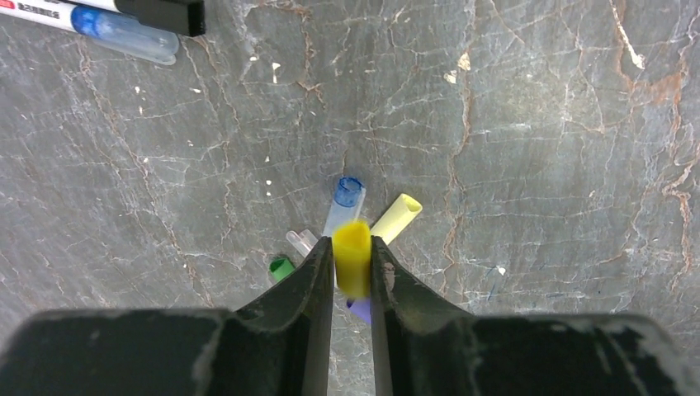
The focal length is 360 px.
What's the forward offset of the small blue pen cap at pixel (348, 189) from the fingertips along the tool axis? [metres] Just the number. 0.03
